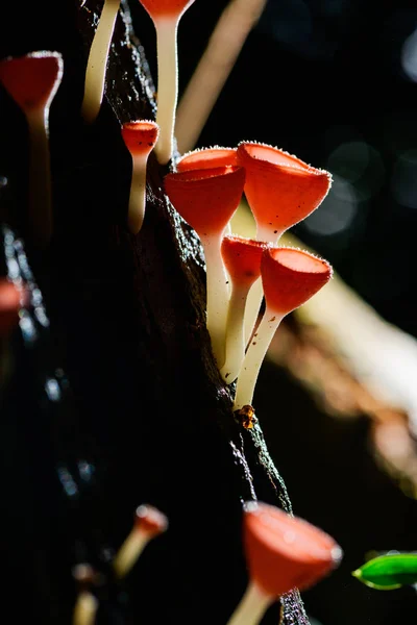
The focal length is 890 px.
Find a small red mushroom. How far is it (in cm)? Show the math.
Location: (276, 199)
Edges: (247, 339), (285, 153)
Apparent size = sqrt((285 - 247)^2 + (339 - 153)^2) = 190 px
Physical size: about 3.8 cm
Depth = focal length * physical size / apparent size = 890 * 3.8 / 190 = 17.8 cm
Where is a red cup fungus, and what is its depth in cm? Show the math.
Location: (210, 224)
Edges: (203, 170), (222, 364)
Apparent size = sqrt((222 - 203)^2 + (364 - 170)^2) = 195 px
Physical size: about 3.8 cm
Depth = focal length * physical size / apparent size = 890 * 3.8 / 195 = 17.3 cm
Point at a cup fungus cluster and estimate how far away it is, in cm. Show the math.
Location: (243, 256)
Edges: (247, 142), (251, 408)
Apparent size = sqrt((251 - 247)^2 + (408 - 142)^2) = 266 px
Physical size: about 5.3 cm
Depth = focal length * physical size / apparent size = 890 * 5.3 / 266 = 17.7 cm
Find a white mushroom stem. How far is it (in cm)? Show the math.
Location: (166, 85)
Edges: (165, 164), (168, 18)
Apparent size = sqrt((168 - 165)^2 + (164 - 18)^2) = 146 px
Physical size: about 3.2 cm
Depth = focal length * physical size / apparent size = 890 * 3.2 / 146 = 19.5 cm
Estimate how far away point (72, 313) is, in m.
0.165
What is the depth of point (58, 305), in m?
0.163
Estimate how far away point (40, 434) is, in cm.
15.4
